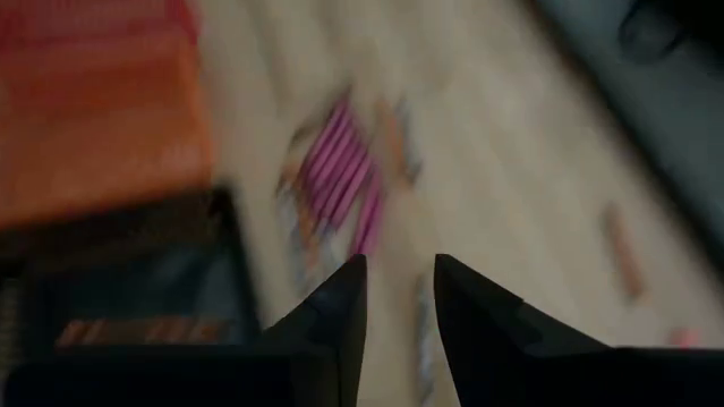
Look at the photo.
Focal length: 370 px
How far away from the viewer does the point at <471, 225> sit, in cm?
Looks like 30.1 cm.
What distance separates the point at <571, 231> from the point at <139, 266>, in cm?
Estimated: 33.7 cm.
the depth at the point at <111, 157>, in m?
I'd estimate 0.271 m.
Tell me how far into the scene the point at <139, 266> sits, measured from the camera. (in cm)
25.0 cm or so.
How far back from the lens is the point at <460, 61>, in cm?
39.0 cm or so.
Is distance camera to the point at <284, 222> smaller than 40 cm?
yep
